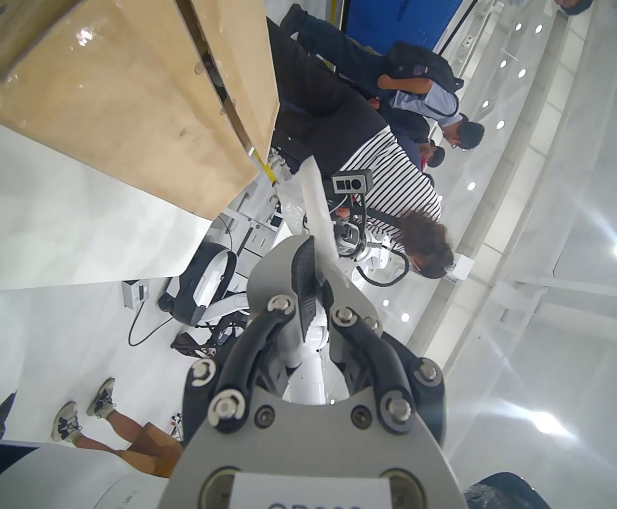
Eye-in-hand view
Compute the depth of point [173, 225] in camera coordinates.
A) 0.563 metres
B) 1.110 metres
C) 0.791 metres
A)

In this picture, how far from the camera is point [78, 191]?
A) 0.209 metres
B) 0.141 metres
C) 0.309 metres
C)

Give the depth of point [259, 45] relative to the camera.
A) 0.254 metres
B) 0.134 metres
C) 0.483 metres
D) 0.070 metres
A)

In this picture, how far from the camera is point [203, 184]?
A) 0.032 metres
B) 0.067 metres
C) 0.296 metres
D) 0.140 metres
C)

